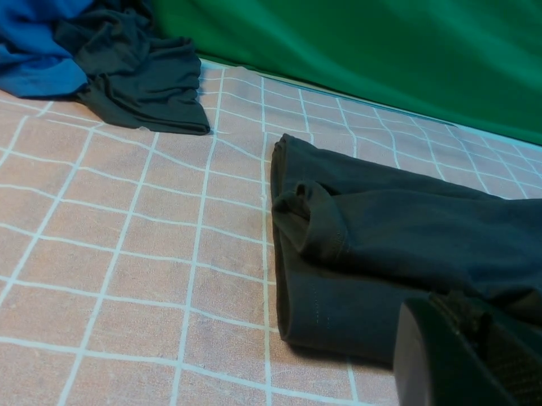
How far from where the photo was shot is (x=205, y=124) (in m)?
0.468

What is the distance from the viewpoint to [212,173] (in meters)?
0.415

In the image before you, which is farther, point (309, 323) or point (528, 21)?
point (528, 21)

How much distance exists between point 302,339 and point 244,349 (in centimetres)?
3.2

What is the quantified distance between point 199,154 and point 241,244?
0.116m

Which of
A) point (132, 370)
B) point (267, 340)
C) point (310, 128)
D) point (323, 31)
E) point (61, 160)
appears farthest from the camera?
point (323, 31)

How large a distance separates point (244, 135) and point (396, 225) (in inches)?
7.38

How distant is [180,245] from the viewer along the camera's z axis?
0.332m

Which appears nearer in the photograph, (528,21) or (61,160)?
(61,160)

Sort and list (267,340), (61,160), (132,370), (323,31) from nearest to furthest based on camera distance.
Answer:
(132,370), (267,340), (61,160), (323,31)

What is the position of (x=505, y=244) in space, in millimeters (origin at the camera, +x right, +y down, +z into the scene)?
(174, 31, 389)

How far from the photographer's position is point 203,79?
56.6cm

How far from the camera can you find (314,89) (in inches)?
25.03

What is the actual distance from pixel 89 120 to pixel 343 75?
1.107 feet

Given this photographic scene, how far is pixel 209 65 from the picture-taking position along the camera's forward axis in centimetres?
60.7

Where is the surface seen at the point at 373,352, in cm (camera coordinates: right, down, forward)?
(5.7, 8.4, 28.7)

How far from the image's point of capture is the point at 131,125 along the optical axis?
1.431 feet

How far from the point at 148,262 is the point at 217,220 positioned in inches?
2.78

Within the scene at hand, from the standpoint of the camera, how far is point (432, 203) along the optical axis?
16.02 inches

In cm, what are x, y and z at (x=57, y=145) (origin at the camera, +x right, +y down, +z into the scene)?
(-16.3, -4.4, 38.5)

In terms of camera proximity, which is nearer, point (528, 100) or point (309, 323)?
point (309, 323)

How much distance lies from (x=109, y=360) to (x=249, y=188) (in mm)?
199

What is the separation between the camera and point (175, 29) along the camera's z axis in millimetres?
611
